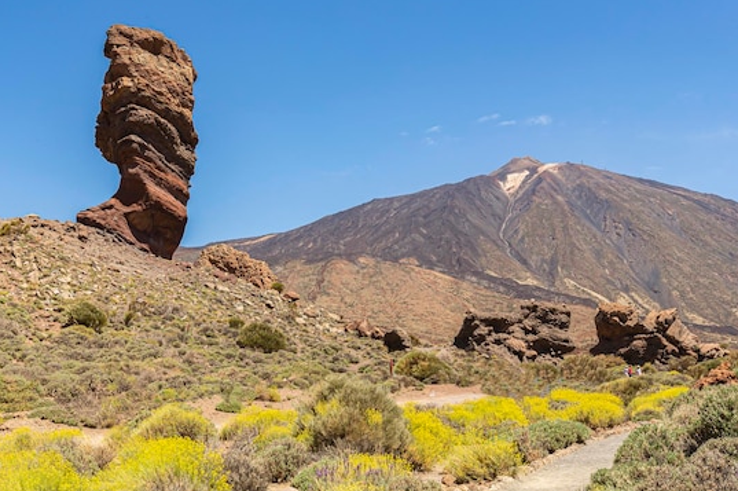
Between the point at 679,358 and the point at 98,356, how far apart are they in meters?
29.3

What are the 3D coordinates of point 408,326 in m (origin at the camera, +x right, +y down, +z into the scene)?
(4.51, 9.24, 62.76)

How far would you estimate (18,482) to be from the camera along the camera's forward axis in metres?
5.27

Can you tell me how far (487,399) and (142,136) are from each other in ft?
84.2

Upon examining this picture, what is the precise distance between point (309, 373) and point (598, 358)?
1756cm

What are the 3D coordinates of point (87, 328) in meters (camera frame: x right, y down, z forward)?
(-12.05, 3.53, 23.29)

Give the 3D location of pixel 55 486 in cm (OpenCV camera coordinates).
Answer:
(-314, 241, 545)

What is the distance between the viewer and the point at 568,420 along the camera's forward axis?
13165 mm

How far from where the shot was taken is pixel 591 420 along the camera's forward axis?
13832mm

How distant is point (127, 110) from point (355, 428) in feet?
94.8

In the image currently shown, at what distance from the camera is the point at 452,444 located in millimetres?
9840

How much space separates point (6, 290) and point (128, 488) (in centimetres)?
2361

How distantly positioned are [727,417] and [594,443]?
5.40m

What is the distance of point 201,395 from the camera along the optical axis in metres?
18.0

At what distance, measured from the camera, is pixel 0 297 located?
23.9 meters

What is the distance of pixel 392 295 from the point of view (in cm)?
7500

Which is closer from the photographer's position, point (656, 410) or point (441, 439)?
point (441, 439)

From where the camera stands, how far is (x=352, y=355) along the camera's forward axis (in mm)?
31343

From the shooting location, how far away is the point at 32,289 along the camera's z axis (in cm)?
2548

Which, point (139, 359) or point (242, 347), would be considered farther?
point (242, 347)

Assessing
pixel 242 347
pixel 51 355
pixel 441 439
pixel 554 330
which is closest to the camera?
pixel 441 439

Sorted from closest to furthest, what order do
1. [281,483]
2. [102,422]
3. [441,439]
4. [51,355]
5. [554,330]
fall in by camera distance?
[281,483]
[441,439]
[102,422]
[51,355]
[554,330]

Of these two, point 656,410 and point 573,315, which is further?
point 573,315
